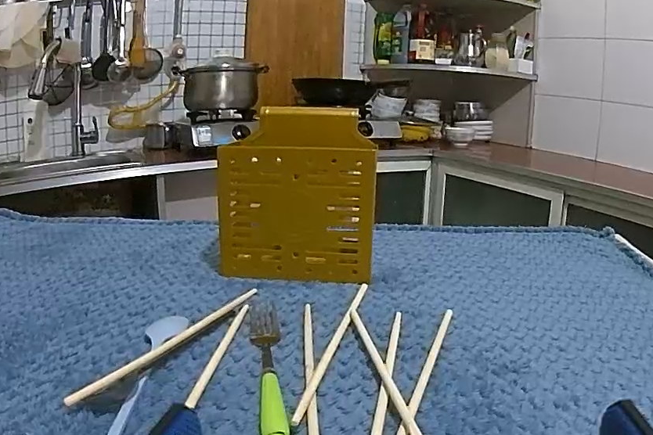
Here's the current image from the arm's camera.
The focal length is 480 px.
The yellow slotted utensil holder — how wide is it in reality, in cm? About 15.1 cm.
Find the distance between the light blue spoon and the camera. Give it in cm. About 23.8 cm.
Find which of the yellow slotted utensil holder and the green frog handle lies farther from the camera. The yellow slotted utensil holder.
Need depth of the blue knitted cloth from the camera. Give it in cm. About 38.4 cm.
